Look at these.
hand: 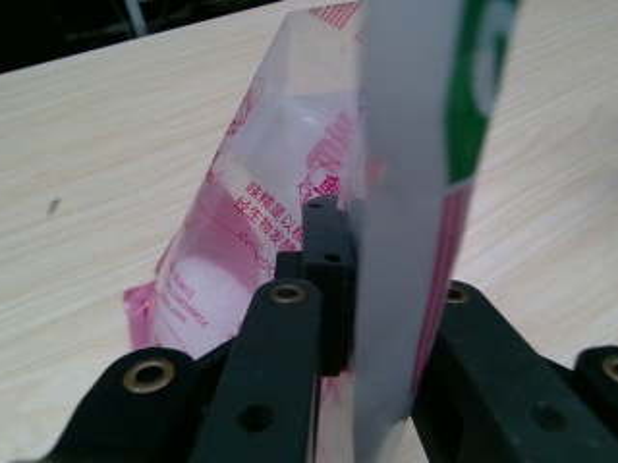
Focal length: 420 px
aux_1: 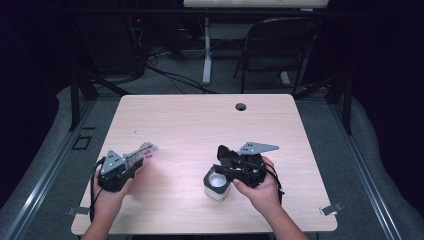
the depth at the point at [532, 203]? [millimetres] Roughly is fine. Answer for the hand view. Maybe 260 millimeters.
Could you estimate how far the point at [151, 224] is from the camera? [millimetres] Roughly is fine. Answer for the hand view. 262 millimeters.
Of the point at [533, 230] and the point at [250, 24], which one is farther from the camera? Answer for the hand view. That would be the point at [250, 24].
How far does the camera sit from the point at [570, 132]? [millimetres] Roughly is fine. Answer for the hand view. Depth: 306 millimeters.
